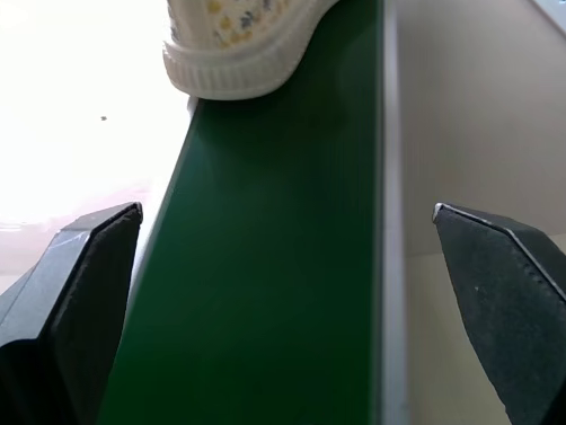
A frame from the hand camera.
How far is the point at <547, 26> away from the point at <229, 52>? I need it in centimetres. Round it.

My estimate is 24 centimeters.

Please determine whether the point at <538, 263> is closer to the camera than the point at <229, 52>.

Yep

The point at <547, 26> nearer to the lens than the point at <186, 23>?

Nope

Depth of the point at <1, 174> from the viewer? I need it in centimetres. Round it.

It's roughly 25 centimeters from the lens.

